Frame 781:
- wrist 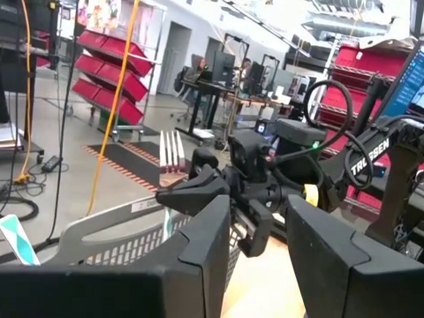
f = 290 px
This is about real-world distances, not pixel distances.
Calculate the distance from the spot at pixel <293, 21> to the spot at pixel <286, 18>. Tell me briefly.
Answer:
Best guess: 0.13 metres.
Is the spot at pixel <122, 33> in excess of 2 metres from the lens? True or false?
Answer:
True
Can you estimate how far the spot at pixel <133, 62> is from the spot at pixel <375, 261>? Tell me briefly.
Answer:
Approximately 3.58 metres.
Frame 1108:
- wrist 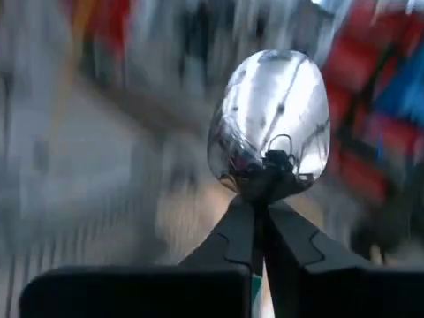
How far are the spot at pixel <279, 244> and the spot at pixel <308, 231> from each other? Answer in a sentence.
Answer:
It's about 0.01 metres.
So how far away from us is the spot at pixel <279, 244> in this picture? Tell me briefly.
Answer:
About 0.07 metres.
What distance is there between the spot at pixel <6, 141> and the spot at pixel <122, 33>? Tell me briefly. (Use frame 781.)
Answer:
approx 1.74 metres
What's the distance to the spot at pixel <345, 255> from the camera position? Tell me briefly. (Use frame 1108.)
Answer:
Around 0.06 metres.
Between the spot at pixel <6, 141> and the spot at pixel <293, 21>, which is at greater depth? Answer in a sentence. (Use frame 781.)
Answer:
I'd go with the spot at pixel <293, 21>.
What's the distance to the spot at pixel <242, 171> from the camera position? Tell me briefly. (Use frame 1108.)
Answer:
0.10 metres from the camera.
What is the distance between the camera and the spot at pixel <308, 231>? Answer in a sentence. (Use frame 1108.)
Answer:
I'd estimate 0.07 metres.
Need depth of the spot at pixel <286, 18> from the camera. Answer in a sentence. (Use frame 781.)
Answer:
I'd estimate 5.13 metres.
